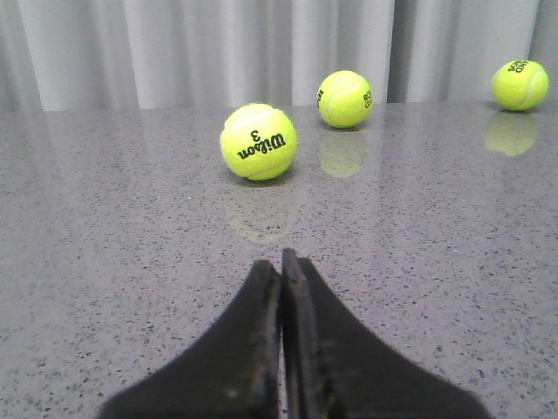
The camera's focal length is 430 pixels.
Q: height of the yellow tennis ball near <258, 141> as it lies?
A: 65 mm
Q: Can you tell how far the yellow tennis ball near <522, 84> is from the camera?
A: 544 mm
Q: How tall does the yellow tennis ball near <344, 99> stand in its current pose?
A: 63 mm
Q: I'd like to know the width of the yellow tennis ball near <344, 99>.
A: 65 mm
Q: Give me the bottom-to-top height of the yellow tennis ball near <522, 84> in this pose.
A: 61 mm
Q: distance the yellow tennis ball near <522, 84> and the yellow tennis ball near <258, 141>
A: 384 mm
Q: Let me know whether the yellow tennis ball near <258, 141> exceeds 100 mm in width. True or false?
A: false
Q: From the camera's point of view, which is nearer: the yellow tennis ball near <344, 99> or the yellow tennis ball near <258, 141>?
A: the yellow tennis ball near <258, 141>
